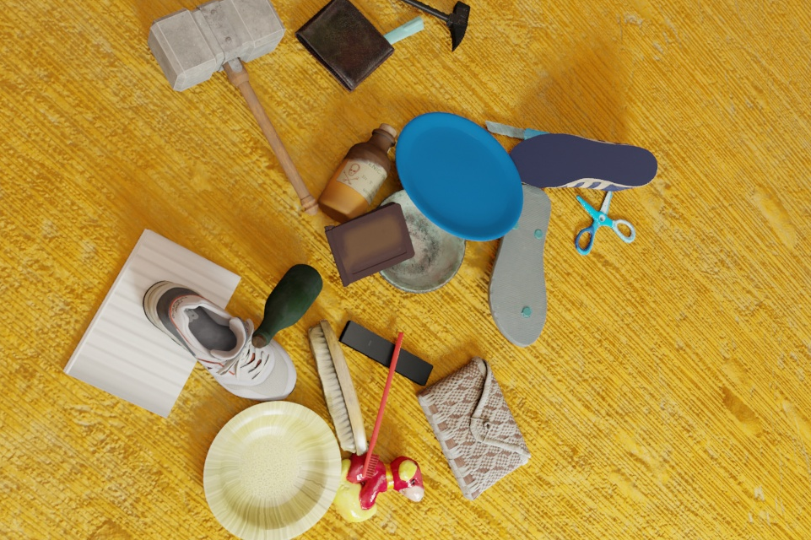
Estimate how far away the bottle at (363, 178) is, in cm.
112.7
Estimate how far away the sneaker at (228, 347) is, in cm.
99.6
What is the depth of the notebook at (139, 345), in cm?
102.7
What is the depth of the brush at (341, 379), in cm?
108.6
